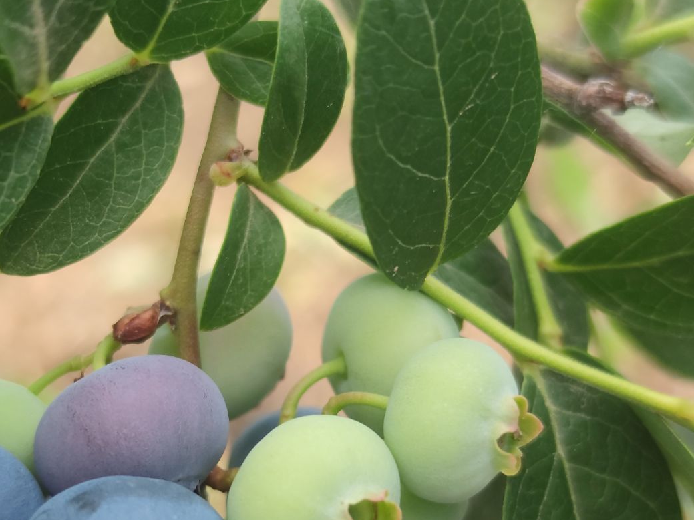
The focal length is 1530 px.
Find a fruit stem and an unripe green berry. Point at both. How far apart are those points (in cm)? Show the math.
Fruit stem: at (198, 229), depth ≈ 11.9 cm
Unripe green berry: at (316, 505), depth ≈ 10.1 cm
Offset across the image ≈ 2.1 cm
Depth offset = 11.9 - 10.1 = 1.8 cm
Total distance = sqrt(offset across the image^2 + depth offset^2) = sqrt(2.1^2 + 1.8^2) = 2.8 cm
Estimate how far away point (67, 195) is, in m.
0.117
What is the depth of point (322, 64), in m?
0.112
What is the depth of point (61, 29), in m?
0.101
